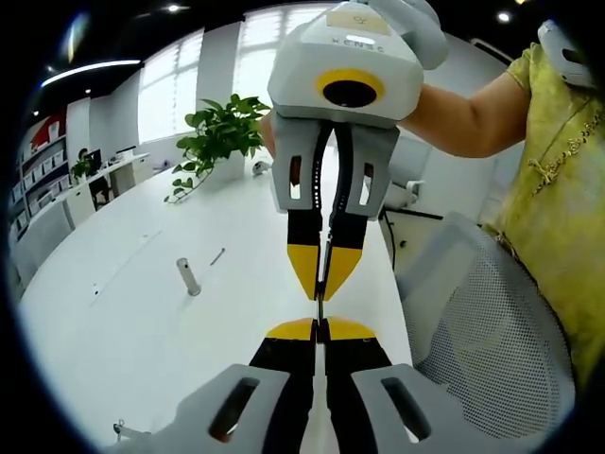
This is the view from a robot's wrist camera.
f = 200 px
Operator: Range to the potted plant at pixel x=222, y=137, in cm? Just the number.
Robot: 58.5
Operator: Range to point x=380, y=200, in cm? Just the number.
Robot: 12.3
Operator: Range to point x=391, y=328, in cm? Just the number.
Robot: 24.8
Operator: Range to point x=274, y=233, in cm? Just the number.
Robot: 44.0
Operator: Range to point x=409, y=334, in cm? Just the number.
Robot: 26.0
